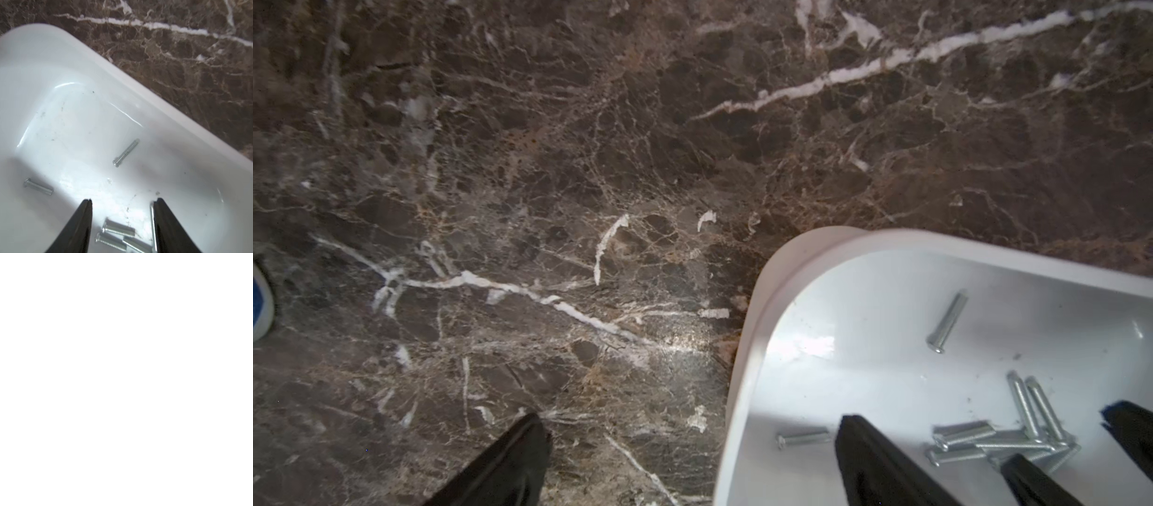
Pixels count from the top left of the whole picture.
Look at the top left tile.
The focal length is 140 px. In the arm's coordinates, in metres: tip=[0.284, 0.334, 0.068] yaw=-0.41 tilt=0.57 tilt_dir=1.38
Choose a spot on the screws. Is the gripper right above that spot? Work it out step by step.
Screws: at (117, 228)
Where the gripper would land: (128, 184)
Error right in the picture ≈ -0.011 m
Error up in the picture ≈ -0.042 m
Picture right, in the arm's axes = (cos(yaw), sin(yaw)) = (cos(-0.41), sin(-0.41)) = (0.917, -0.399)
Picture up, in the arm's axes = (-sin(yaw), cos(yaw)) = (0.399, 0.917)
Move = error right × picture right + error up × picture up = -0.011 × (0.917, -0.399) + (-0.042) × (0.399, 0.917) = (-0.027, -0.034) m
Target = tip + move = (0.284, 0.334) + (-0.027, -0.034) = (0.257, 0.300) m
Distance to move = √((-0.027)² + (-0.034)²) = 0.043 m
Lined up (within 0.02 m)? 0.043 ≥ 0.02, so no
